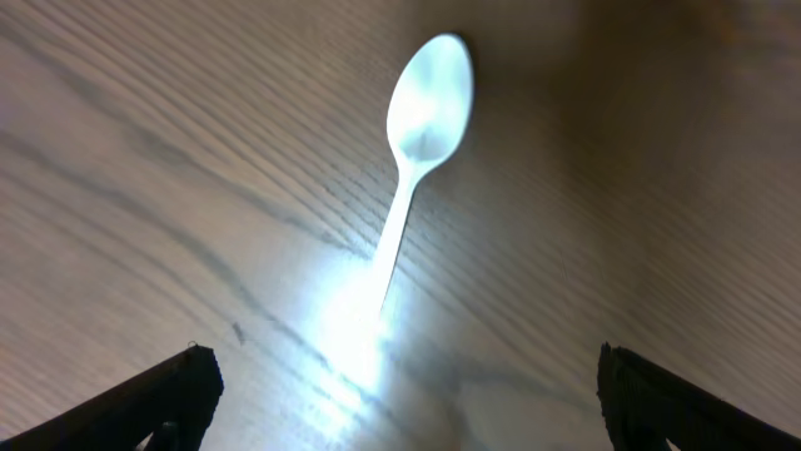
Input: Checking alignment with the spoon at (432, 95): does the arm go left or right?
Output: right
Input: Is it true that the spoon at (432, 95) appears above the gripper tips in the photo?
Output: yes
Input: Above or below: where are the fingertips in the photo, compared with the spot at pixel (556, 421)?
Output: above
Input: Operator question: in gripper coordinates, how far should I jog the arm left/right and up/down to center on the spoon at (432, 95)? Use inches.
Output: right by 0.6, then up by 1.7
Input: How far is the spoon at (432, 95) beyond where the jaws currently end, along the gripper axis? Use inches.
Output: 5.2
